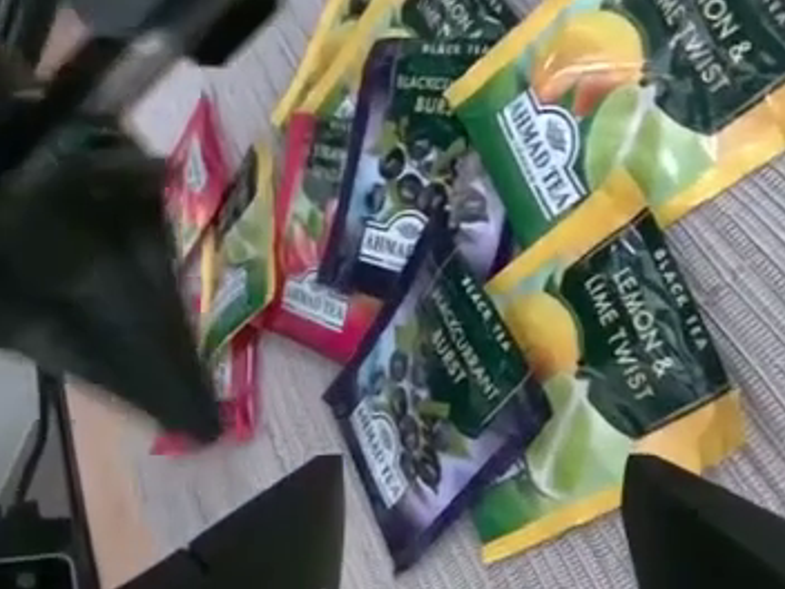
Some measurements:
Which is horizontally closer to the left edge of the image, the yellow-green sachet at (638, 68) or the dark sachet at (438, 380)? Answer: the dark sachet
Shove the dark sachet at (438, 380) toward the yellow-green sachet at (638, 68): does it go right or left in this picture? Answer: right
